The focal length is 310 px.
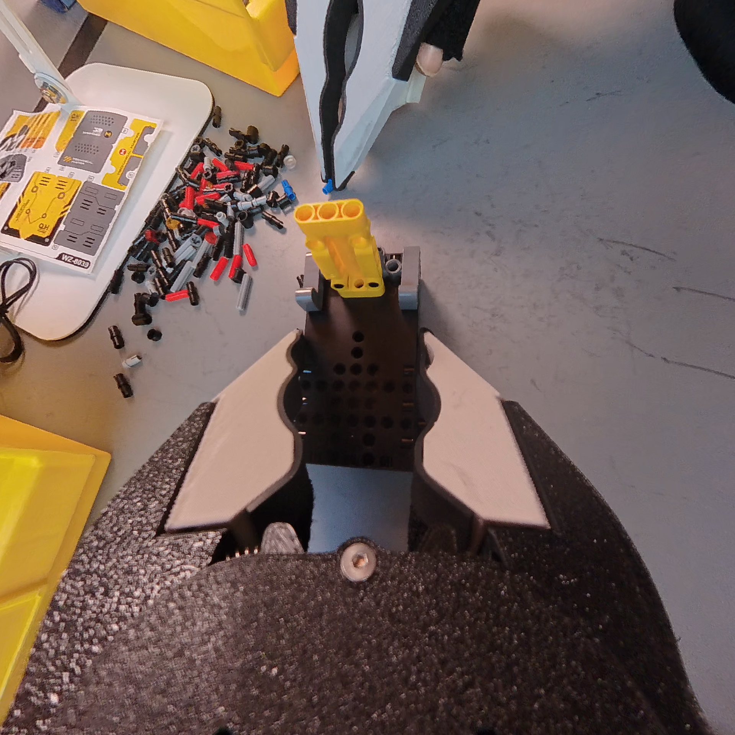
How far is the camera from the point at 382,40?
137 mm

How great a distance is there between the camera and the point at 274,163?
214 millimetres

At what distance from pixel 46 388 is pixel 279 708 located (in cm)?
26.7

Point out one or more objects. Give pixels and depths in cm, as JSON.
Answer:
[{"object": "black perforated assembly", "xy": [358, 397], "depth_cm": 13.8}, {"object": "yellow block", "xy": [338, 246], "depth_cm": 11.3}]

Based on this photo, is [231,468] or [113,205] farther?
[113,205]

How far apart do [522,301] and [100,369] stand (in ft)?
0.86

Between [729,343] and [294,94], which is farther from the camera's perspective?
[294,94]

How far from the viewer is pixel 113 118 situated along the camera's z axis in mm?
236

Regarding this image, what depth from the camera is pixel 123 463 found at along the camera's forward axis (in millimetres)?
185

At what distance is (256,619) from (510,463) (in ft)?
0.20

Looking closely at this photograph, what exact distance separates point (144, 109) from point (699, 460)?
1.377 ft

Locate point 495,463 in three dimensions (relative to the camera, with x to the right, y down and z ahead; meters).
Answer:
(0.031, 0.023, 0.075)

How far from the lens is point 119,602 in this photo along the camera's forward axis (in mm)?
51

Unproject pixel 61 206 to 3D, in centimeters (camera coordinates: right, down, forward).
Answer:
(-22.5, -11.9, 22.7)

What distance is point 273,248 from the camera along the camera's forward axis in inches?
7.87

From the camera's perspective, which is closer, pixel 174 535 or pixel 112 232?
pixel 174 535

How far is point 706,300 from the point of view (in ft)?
0.48

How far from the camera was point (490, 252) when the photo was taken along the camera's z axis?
172 mm
